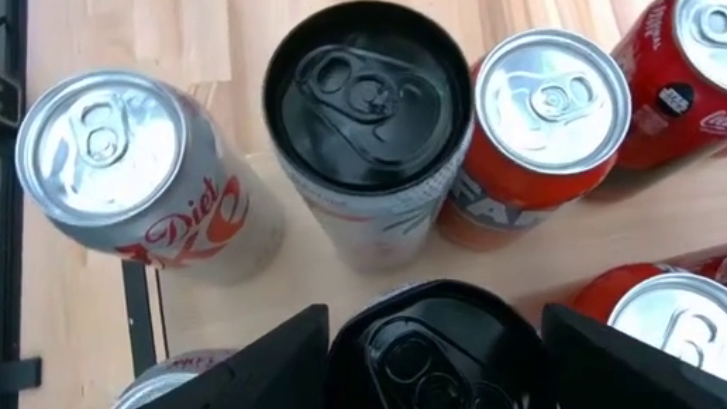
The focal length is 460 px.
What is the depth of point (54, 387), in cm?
38.2
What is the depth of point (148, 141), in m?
0.149
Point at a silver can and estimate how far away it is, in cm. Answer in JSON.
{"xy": [128, 164], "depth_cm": 14.7}
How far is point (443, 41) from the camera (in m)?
0.121
